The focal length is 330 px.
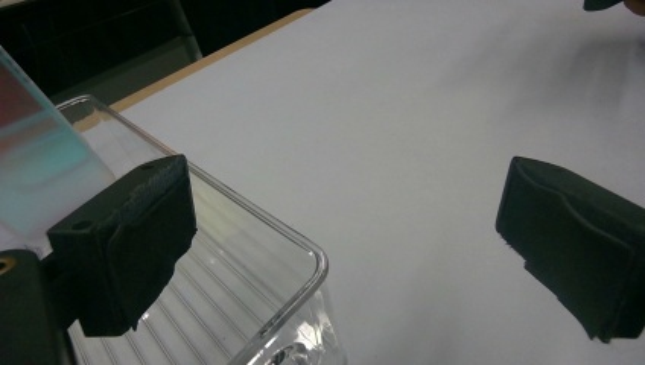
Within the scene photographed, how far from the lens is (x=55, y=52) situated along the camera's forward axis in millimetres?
1410

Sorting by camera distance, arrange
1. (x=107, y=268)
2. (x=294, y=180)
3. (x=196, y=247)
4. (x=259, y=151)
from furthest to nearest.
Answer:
(x=259, y=151)
(x=294, y=180)
(x=196, y=247)
(x=107, y=268)

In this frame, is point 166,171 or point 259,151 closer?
point 166,171

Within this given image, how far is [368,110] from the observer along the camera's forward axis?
1.009 feet

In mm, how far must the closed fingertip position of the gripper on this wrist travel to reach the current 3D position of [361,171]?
135

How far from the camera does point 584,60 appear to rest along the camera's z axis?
315 mm

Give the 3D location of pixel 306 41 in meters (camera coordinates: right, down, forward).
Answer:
(-0.023, -0.207, 0.483)

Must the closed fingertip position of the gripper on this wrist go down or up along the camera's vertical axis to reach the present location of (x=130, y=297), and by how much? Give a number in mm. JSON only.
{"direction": "down", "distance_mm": 21}

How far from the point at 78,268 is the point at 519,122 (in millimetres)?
288

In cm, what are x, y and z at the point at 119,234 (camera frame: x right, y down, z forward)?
(-3.9, 1.0, 6.4)

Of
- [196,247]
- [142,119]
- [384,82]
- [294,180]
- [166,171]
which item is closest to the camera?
[166,171]

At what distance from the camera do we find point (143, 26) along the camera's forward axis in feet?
5.34

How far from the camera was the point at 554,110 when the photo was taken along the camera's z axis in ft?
0.86

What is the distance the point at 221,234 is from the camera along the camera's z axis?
0.22 meters

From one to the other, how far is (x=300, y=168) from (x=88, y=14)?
5.679ft

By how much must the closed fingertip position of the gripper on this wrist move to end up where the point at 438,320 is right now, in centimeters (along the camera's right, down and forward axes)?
(4.5, 6.3, 4.3)

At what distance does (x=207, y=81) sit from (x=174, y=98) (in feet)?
0.16

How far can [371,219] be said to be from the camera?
208 mm

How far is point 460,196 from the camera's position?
0.687 ft

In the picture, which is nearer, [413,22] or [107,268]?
[107,268]

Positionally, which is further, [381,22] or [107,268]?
[381,22]

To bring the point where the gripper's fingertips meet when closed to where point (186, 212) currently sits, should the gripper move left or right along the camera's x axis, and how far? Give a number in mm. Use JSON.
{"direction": "left", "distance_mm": 47}

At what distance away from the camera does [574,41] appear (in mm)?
348

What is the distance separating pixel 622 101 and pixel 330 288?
27.3 cm

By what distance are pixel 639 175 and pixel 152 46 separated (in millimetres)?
1960

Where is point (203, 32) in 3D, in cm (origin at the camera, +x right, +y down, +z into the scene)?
(-78.3, -98.6, 215.5)

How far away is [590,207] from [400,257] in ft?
0.41
